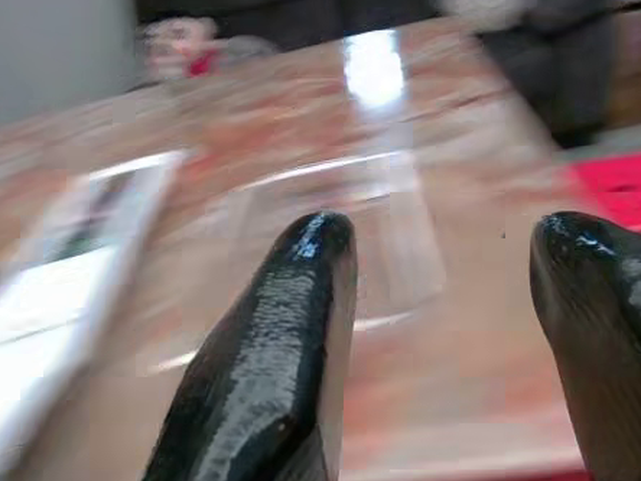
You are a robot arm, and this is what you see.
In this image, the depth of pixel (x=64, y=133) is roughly 86.1 cm.
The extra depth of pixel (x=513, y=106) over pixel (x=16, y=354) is 21.3 cm.
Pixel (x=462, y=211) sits 31.7 cm from the camera.
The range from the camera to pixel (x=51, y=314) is 26.4 cm.
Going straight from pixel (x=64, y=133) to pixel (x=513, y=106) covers 65.8 cm.
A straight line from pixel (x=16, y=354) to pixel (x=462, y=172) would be 25.9 cm long.
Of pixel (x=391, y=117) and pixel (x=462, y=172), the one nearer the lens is pixel (x=462, y=172).
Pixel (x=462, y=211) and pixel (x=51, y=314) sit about 20.8 cm from each other.
